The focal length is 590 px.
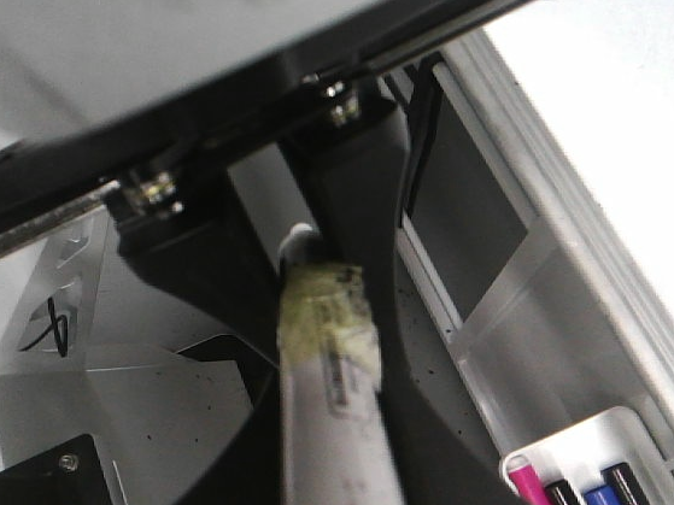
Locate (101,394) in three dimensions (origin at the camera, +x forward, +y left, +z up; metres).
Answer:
(0.539, 0.213, -0.129)

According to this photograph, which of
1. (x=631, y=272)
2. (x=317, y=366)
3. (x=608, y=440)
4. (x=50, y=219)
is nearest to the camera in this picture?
(x=317, y=366)

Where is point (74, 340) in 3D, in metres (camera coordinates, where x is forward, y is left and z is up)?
(0.494, 0.218, -0.073)

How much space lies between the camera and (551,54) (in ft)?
0.803

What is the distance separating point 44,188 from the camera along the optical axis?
108 millimetres

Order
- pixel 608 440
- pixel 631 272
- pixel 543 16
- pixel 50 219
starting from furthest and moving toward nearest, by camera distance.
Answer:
pixel 608 440 → pixel 543 16 → pixel 631 272 → pixel 50 219

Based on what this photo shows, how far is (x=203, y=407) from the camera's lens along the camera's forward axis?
741 millimetres

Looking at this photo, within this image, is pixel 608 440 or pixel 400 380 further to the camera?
pixel 608 440

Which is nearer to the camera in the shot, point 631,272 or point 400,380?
point 400,380

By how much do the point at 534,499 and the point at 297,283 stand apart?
0.282 meters

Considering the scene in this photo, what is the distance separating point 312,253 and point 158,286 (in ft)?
0.115

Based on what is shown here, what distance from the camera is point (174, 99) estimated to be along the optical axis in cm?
9.5

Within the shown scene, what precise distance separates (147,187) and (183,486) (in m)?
0.539

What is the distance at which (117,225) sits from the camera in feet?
0.358

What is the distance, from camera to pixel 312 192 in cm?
12.0

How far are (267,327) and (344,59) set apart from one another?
0.196 ft

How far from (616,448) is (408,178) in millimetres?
326

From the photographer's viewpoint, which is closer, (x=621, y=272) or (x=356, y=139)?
(x=356, y=139)

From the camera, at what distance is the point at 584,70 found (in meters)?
0.237

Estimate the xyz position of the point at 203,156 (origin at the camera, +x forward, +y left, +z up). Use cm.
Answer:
(11.0, 2.5, 1.8)

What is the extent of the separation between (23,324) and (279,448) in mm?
408

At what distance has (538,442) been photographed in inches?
13.91

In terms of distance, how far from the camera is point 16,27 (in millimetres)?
36
